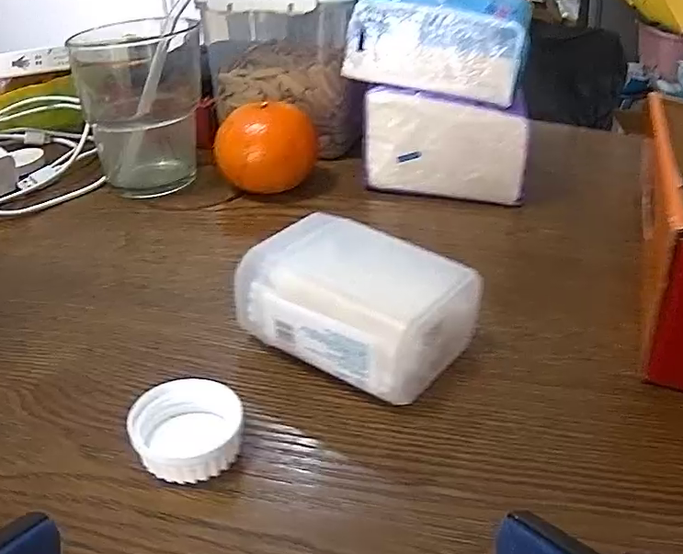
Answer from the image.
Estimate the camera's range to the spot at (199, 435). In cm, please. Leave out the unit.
23.9
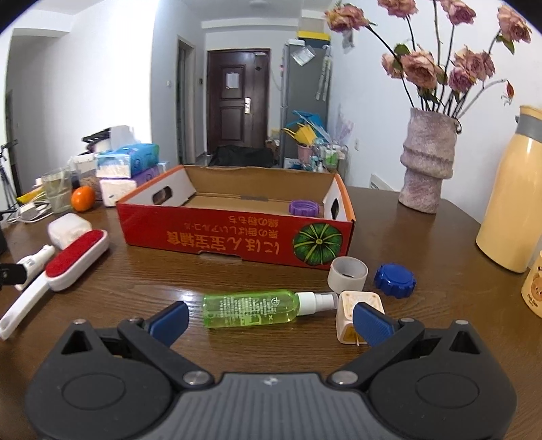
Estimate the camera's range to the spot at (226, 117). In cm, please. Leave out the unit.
423.8
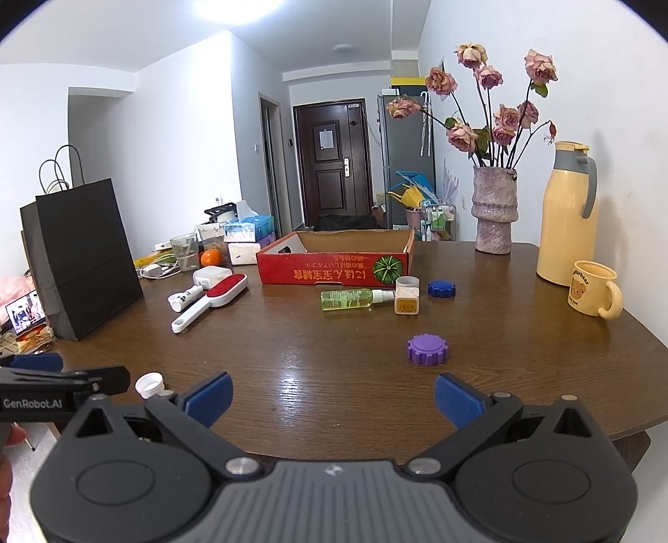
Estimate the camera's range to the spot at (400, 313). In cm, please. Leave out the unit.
50.8
